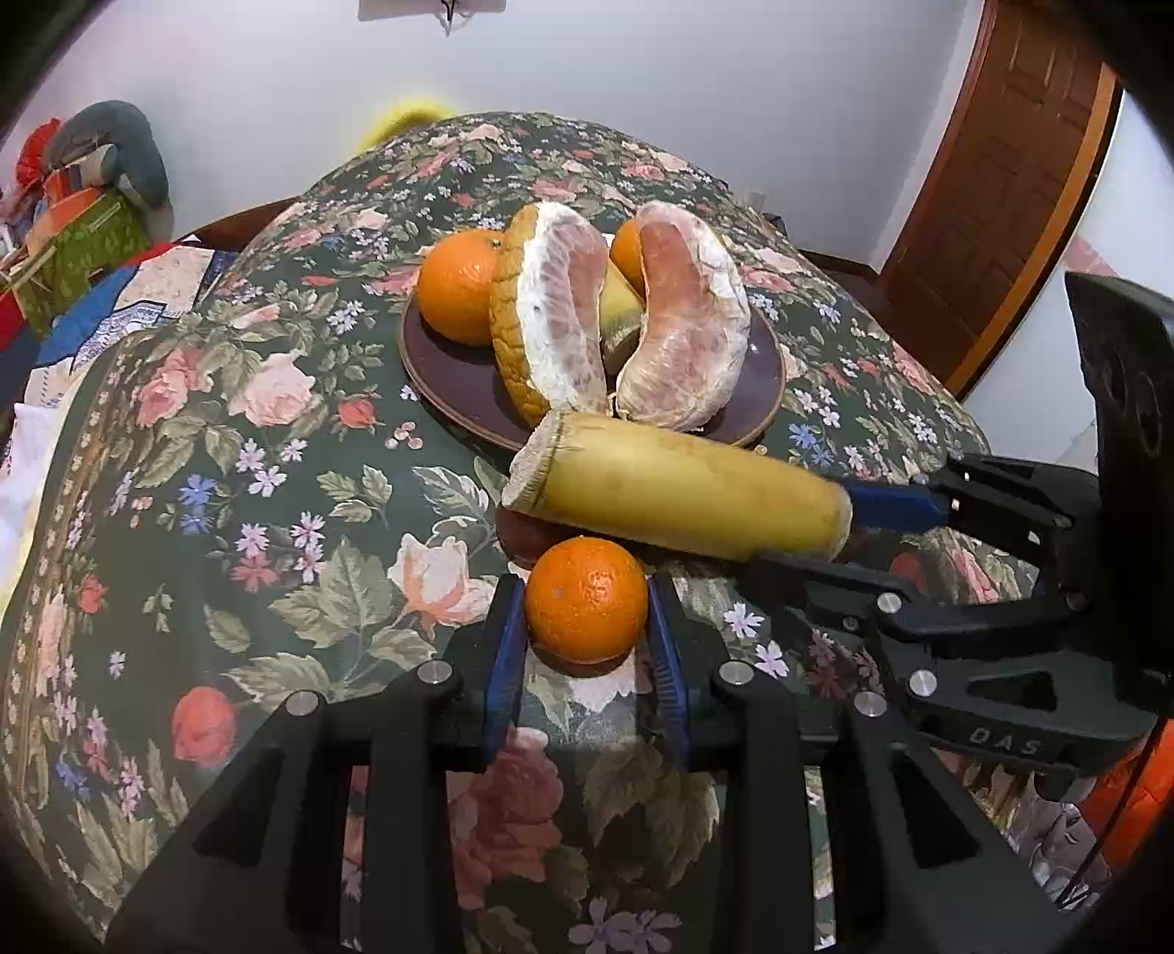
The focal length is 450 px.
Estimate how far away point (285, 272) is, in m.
0.24
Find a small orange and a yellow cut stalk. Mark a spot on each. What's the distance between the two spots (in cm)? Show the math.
Small orange: pixel (585, 588), depth ≈ 10.7 cm
Yellow cut stalk: pixel (593, 472), depth ≈ 12.4 cm
Difference across the image ≈ 2.8 cm
Depth difference = 12.4 - 10.7 = 1.7 cm
Total distance = √(difference across the image² + depth difference²) = √(2.8² + 1.7²) = 3.3 cm
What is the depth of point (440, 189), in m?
0.35
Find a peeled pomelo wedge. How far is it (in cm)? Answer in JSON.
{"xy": [682, 372], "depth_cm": 17.5}
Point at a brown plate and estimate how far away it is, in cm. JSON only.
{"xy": [458, 379], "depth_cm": 18.9}
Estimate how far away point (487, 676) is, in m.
0.08
